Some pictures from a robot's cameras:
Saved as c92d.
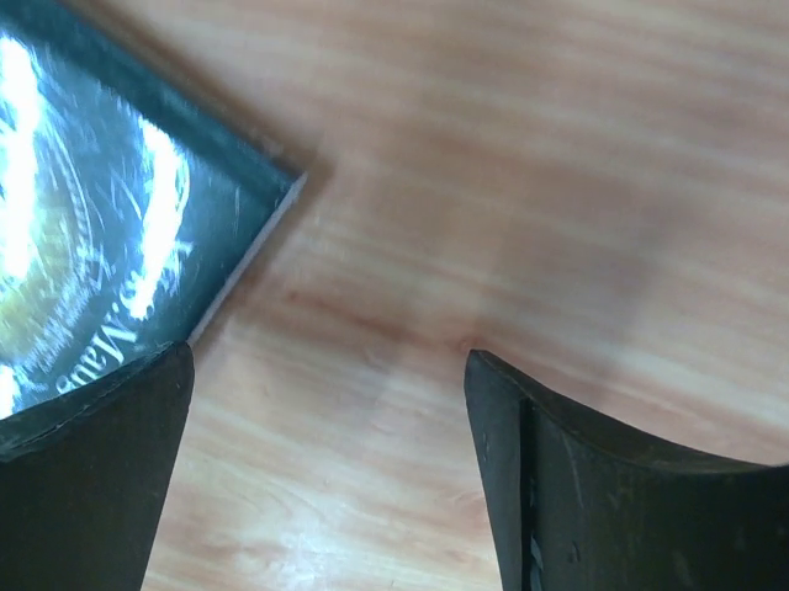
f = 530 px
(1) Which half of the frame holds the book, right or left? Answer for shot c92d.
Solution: left
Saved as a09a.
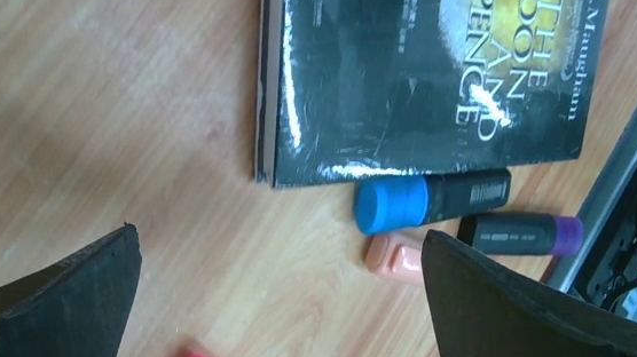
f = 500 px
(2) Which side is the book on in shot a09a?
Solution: right
